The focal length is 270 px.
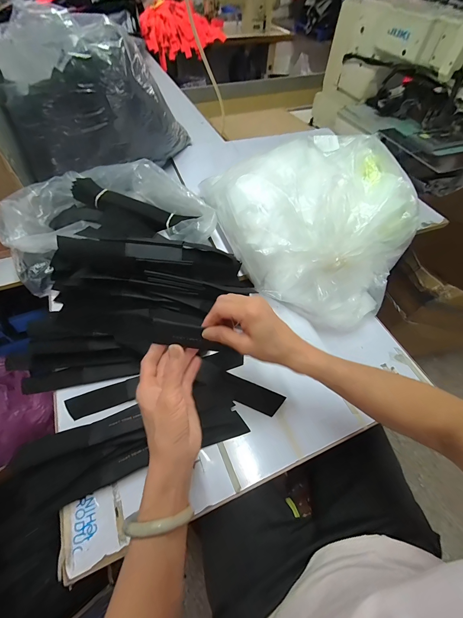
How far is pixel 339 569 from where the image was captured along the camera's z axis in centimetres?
34.7

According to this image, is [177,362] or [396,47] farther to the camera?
[396,47]

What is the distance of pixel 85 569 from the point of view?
1.082 ft

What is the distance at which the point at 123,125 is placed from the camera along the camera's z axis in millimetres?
647

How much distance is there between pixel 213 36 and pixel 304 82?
1.106 metres

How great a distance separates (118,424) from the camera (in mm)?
397

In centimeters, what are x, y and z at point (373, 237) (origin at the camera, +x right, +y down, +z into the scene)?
(26.8, -13.5, 50.9)

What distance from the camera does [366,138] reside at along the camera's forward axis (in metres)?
0.517

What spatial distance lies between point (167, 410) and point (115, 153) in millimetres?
681

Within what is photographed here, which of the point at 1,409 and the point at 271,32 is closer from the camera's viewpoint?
the point at 1,409

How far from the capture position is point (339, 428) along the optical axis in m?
0.429

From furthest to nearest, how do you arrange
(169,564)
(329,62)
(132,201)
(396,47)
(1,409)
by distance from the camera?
(329,62), (1,409), (396,47), (132,201), (169,564)

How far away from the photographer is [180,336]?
341mm

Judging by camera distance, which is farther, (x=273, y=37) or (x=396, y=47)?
(x=273, y=37)

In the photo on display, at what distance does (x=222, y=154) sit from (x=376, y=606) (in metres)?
1.019

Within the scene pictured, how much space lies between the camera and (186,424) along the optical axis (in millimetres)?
277

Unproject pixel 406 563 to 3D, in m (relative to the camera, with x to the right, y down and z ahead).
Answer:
(0.220, 0.319, 0.339)

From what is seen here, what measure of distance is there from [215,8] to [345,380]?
2.451 metres

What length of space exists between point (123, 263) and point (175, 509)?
15.08 inches

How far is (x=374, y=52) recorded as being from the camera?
0.851m

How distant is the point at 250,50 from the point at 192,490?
103.28 inches

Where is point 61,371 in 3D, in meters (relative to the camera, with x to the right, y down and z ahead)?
(-0.291, 0.106, 0.462)

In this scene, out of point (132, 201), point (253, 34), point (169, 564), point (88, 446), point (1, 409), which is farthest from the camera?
point (253, 34)
